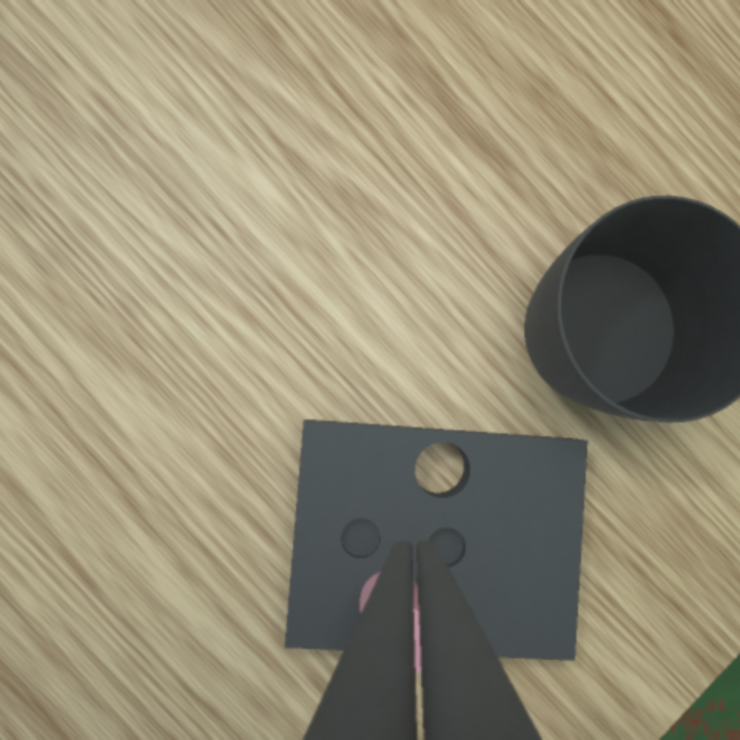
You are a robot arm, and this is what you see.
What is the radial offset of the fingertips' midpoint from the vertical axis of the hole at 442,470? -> approx. 3.1 cm
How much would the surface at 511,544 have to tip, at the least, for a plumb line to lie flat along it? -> approx. 90 deg
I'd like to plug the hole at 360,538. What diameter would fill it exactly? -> approx. 1.9 cm
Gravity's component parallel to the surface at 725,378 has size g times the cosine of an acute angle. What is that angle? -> approx. 3 deg
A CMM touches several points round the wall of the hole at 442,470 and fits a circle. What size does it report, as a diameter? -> approx. 2.7 cm
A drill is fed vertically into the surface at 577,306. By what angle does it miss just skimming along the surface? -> approx. 90 deg
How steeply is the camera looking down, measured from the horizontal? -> approx. 87 deg
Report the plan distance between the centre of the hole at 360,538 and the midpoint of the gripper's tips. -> approx. 3.6 cm
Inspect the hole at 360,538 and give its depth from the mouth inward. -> approx. 0.5 cm
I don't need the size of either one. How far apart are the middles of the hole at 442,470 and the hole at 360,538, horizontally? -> approx. 5.1 cm
